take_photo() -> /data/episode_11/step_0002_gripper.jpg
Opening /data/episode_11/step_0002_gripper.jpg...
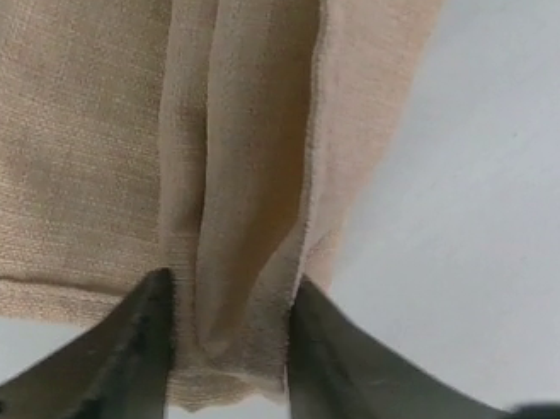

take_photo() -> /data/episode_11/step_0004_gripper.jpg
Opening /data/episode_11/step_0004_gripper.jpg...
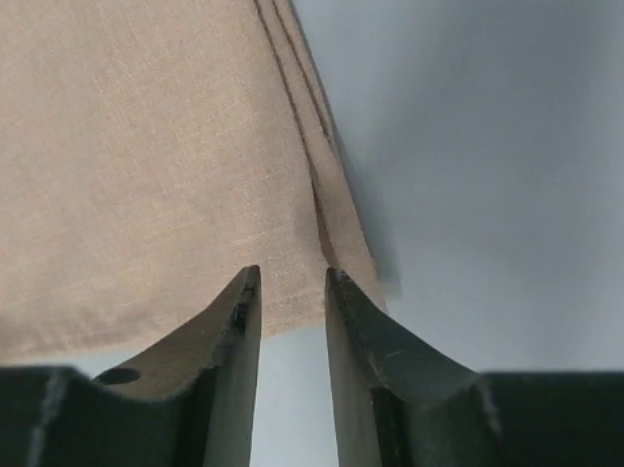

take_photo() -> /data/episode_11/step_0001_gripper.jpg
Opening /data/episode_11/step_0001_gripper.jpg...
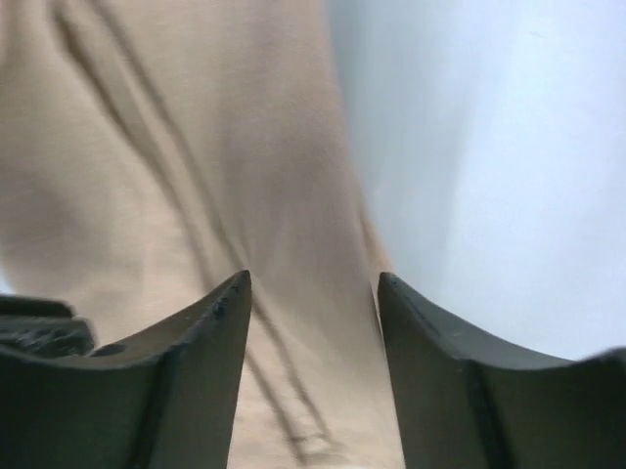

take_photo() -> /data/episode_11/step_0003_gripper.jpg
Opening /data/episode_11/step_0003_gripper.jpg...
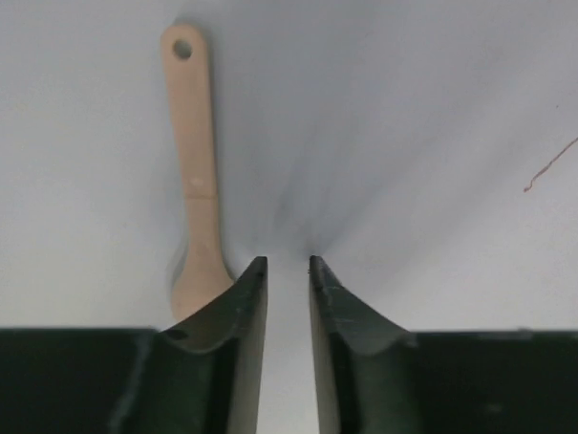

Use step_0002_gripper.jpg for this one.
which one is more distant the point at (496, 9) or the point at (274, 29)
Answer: The point at (496, 9), it's more distant.
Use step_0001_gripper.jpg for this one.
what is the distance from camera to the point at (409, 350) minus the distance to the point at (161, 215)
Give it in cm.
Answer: Looks like -5 cm.
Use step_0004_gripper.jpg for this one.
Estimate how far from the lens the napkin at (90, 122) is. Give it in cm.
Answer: Estimated at 21 cm.
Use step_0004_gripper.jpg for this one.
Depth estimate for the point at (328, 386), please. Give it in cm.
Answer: Somewhere near 21 cm.
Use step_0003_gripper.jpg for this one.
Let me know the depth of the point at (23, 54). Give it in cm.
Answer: Depth: 13 cm.
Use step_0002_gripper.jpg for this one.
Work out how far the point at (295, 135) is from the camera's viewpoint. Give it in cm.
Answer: That's 15 cm.
